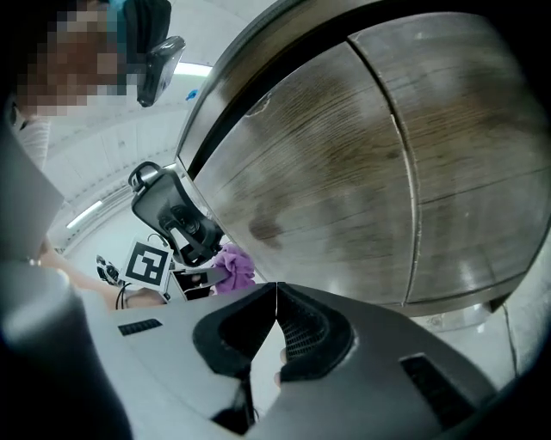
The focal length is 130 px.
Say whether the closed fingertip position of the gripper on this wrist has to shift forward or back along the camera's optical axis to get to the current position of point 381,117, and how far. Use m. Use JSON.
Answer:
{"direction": "back", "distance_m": 0.019}

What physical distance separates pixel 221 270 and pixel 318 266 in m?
0.193

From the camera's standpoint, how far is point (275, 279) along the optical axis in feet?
1.233

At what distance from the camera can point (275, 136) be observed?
14.8 centimetres

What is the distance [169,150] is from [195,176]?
425.5 centimetres

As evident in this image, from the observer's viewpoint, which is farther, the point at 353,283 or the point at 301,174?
the point at 353,283

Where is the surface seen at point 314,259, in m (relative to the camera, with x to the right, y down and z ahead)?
(0.072, 0.076, 0.246)

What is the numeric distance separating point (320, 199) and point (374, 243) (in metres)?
0.106

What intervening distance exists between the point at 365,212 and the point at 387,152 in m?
0.077

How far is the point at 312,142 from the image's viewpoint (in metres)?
0.135

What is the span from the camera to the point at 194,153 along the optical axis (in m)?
0.227

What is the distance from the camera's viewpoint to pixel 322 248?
8.68 inches

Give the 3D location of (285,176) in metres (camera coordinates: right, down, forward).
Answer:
(0.011, -0.061, 0.176)

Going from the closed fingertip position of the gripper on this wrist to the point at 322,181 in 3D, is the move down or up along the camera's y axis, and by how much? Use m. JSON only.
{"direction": "up", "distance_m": 0.102}

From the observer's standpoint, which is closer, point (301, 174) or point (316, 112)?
point (316, 112)

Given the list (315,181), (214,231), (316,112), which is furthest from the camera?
(214,231)

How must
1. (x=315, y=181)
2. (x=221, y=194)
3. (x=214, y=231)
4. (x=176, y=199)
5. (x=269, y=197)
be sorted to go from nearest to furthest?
(x=315, y=181) < (x=269, y=197) < (x=221, y=194) < (x=176, y=199) < (x=214, y=231)

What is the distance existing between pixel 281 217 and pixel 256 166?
0.305 feet

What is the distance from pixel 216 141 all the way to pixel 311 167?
0.165m

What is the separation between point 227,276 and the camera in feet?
0.803

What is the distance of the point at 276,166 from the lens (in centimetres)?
17.2

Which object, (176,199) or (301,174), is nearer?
(301,174)

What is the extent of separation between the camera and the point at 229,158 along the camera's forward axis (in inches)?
7.85

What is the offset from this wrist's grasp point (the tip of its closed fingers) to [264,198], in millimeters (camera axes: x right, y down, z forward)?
(-14, -91, 108)

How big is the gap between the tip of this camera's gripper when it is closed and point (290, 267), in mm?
205

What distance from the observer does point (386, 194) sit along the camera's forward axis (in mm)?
126

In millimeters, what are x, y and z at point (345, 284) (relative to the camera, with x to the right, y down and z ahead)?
(146, 137, 247)
